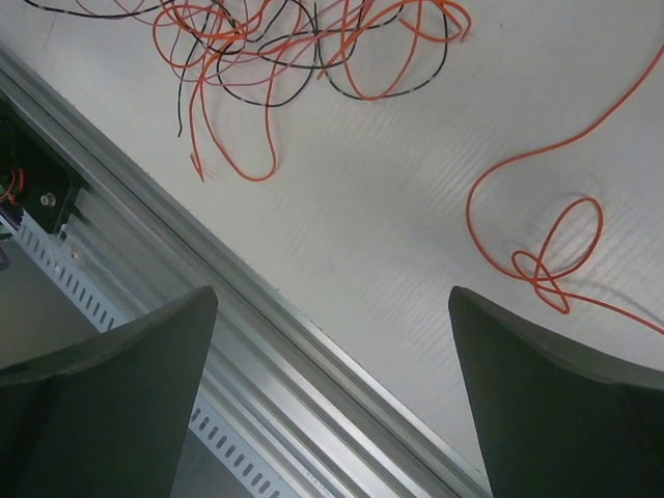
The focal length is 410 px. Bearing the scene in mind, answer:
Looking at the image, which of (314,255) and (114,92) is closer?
(314,255)

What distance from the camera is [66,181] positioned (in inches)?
14.49

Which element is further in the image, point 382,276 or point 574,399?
point 382,276

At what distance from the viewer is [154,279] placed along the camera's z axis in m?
0.356

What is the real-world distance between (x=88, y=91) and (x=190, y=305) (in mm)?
326

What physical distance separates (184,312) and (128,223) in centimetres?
27.8

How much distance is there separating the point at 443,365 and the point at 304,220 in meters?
0.137

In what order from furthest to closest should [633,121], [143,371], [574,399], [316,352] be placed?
[316,352], [633,121], [143,371], [574,399]

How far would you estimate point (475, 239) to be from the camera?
0.247m

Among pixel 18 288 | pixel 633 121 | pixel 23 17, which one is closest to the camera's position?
pixel 633 121

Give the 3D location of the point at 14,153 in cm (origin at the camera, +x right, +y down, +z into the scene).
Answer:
(-30.5, -9.7, 38.3)

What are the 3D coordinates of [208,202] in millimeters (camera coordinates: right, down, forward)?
(-100, -41, 321)

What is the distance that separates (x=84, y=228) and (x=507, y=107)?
374 mm

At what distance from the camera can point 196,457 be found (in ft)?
1.214

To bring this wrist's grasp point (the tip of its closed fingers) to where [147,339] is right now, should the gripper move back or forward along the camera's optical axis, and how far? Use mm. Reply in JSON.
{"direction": "back", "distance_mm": 51}

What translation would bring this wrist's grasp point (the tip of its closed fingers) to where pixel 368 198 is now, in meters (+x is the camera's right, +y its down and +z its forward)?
(0.025, -0.055, 0.121)

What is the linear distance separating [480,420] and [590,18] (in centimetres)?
21.5

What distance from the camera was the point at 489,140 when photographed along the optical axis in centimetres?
23.7

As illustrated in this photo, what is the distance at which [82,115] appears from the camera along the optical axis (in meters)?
0.362

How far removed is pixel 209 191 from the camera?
319mm

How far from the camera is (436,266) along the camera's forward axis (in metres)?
0.259

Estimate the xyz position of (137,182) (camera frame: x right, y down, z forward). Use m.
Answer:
(-0.170, -0.063, 0.348)

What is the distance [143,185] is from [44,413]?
31.7cm

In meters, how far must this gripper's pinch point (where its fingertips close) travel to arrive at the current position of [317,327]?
0.155

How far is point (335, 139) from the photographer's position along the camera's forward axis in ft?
0.895

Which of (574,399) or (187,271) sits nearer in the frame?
(574,399)

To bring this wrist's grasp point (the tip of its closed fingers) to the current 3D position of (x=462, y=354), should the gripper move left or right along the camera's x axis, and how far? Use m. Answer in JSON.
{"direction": "right", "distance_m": 0.046}
